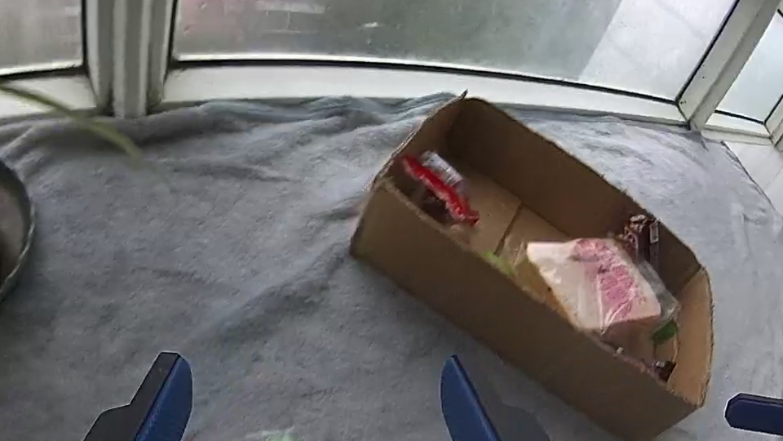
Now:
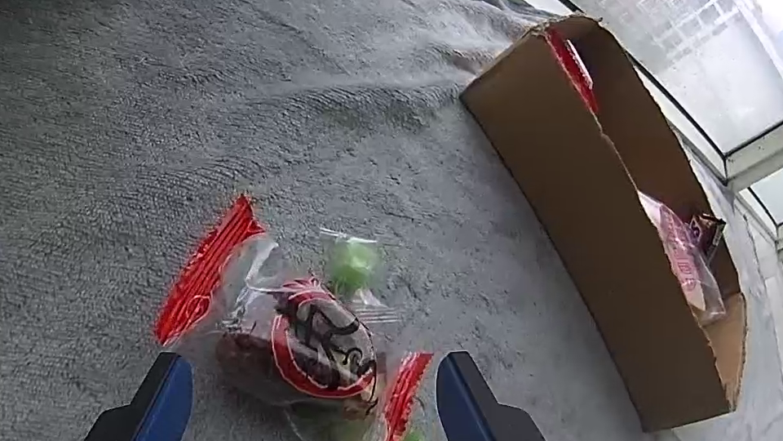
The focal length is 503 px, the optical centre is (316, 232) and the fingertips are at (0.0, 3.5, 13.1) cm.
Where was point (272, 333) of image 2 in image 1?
out of view
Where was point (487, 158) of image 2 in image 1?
[389, 295]
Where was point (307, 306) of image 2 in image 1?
out of view
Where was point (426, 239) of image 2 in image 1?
[342, 401]
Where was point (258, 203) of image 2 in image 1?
[198, 434]
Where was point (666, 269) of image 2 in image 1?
[573, 326]
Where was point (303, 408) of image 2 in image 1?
out of view
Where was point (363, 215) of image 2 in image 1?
[280, 407]
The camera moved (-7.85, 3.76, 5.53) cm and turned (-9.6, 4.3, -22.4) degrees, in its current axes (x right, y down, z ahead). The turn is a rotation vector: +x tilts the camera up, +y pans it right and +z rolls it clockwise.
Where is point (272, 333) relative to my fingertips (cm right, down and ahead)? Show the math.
In image 1: out of view, so can't triangulate
Depth by eye ≈ 12.6 cm
Right of the camera = (x - centre x) · depth / focal length = (272 - 316) · 12.6 / 503 = -1.1 cm
Down from the camera = (y - centre y) · depth / focal length = (333 - 232) · 12.6 / 503 = 2.5 cm
From the fingertips = (right, down, depth) - fingertips = (-1.1, 2.5, 12.6) - (0.0, 3.5, 13.1) = (-1.1, -1.0, -0.5) cm
Would the fingertips close on that exact spot? yes
